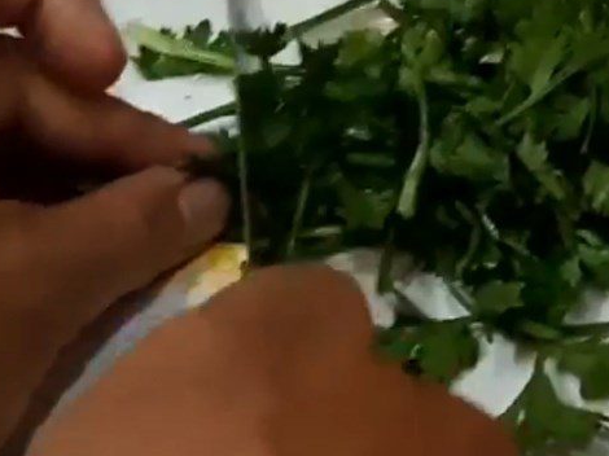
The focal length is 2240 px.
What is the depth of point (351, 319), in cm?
39.2
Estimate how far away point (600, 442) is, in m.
0.516
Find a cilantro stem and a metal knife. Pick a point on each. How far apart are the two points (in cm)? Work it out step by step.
Cilantro stem: pixel (417, 159), depth ≈ 53.6 cm
Metal knife: pixel (240, 17), depth ≈ 59.1 cm
Gap in the image plane ≈ 6.3 cm
Depth gap = 59.1 - 53.6 = 5.5 cm
Straight-line distance = √(gap in the image plane² + depth gap²) = √(6.3² + 5.5²) = 8.4 cm
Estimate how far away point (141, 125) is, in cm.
53.6
